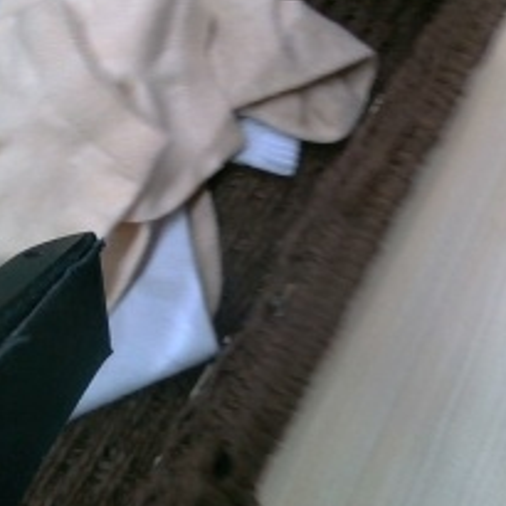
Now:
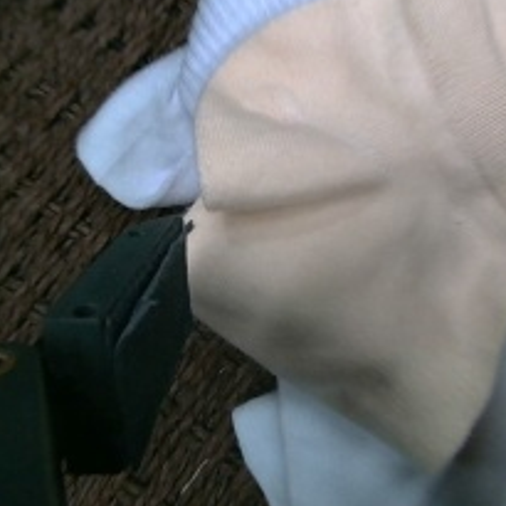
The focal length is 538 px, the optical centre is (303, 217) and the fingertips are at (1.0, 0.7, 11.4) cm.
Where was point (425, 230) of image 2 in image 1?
[42, 170]
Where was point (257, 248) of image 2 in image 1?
out of view
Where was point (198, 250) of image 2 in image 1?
out of view
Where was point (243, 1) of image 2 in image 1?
out of view
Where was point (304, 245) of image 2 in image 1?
out of view
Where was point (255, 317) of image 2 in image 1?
out of view
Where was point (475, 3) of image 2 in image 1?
[63, 23]
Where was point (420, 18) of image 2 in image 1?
[29, 35]
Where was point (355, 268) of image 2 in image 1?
out of view
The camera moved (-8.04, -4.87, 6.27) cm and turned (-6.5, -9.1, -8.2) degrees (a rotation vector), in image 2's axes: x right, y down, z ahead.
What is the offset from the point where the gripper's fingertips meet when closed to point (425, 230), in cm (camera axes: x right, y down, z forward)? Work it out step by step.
Same point in image 1: (42, 170)
Lens distortion: small
Corrected for the turn = (42, 170) rotated by (6.5, 9.1, 8.2) degrees = (150, 83)
Disparity in x = 150 - 425 = -275 px
Pixels from centre = 150 - 303 = -153 px
Depth = (focal length × move right - pixels from centre × move ahead) / disparity = (538 × (-8.04) - (-153) × 6.27) / (-275) = (-4325.52 - (-959.31)) / (-275) = -3366.21 / (-275) = 12.2 cm
Right of the camera = (x - centre x) × depth / focal length = (425 - 303) × 12.2 / 538 = 2.8 cm
Down from the camera = (y - centre y) × depth / focal length = (230 - 217) × 12.2 / 538 = 0.3 cm
From the fingertips = (right, down, depth) - fingertips = (2.8, 0.3, 12.2) - (1.0, 0.7, 11.4) = (1.8, -0.4, 0.8) cm
If I closed now, would that point be between the fingertips? maybe
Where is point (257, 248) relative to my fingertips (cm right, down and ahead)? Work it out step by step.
Same point in image 1: out of view, so can't triangulate
Estimated depth ≈ 12.1 cm
Right of the camera = (x - centre x) × depth / focal length = (257 - 303) × 12.1 / 538 = -1.0 cm
Down from the camera = (y - centre y) × depth / focal length = (248 - 217) × 12.1 / 538 = 0.7 cm
From the fingertips = (right, down, depth) - fingertips = (-1.0, 0.7, 12.1) - (1.0, 0.7, 11.4) = (-2.0, 0.0, 0.7) cm
If I closed now, would that point be between the fingertips? maybe
